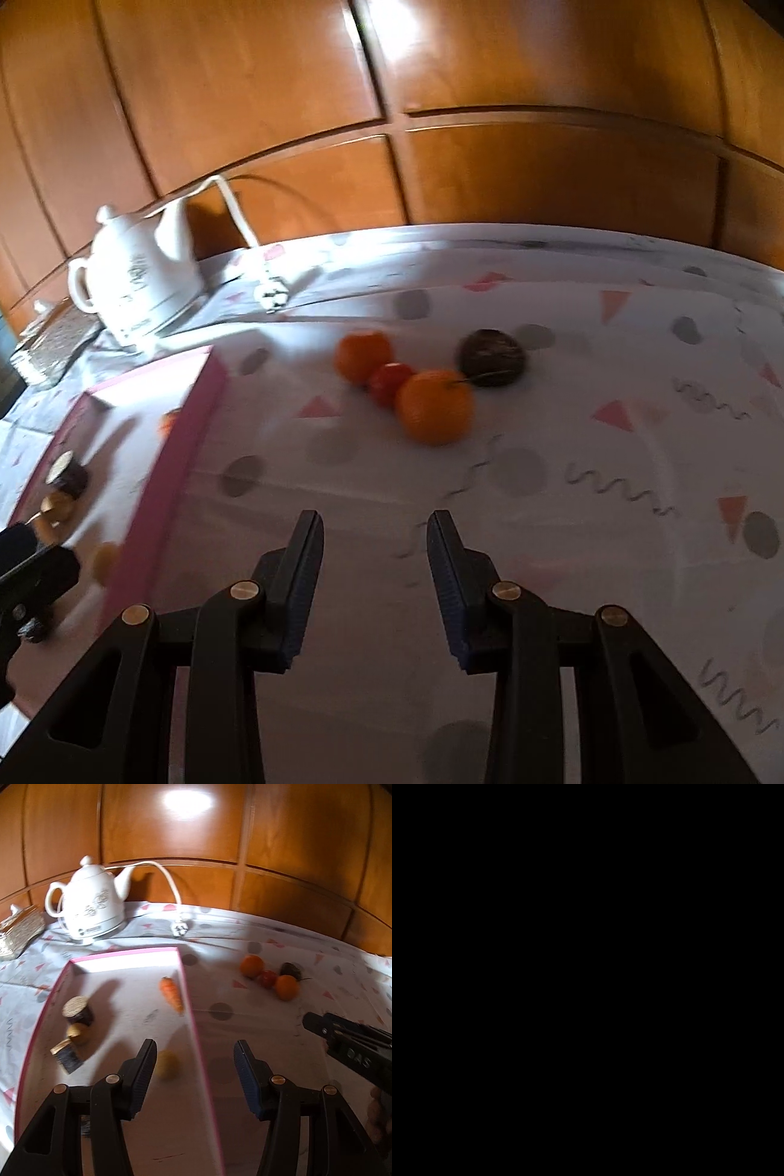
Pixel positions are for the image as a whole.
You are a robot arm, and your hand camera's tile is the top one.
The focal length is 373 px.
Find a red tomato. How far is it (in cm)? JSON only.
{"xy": [388, 382], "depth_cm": 21.3}
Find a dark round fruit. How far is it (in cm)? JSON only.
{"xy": [493, 356], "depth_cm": 21.5}
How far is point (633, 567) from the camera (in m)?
0.13
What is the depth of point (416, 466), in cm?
19.4
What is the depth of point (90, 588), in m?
0.17
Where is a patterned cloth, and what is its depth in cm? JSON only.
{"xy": [654, 483], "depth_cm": 15.1}
